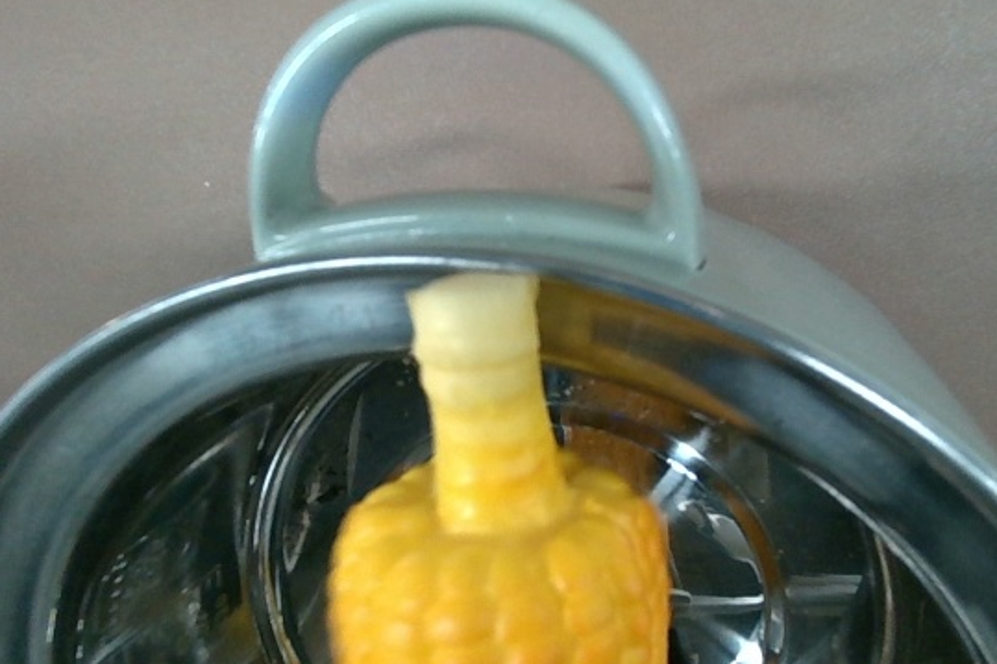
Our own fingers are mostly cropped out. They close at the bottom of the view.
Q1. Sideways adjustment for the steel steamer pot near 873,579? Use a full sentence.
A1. Relative to the jaws, the side-to-side position of the steel steamer pot near 873,579 is 8.4 cm to the right.

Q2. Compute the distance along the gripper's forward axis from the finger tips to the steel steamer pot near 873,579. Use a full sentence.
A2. In the gripper's forward direction, the gap from the tips to the steel steamer pot near 873,579 measures 1.2 cm.

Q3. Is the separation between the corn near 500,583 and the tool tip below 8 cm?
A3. Yes.

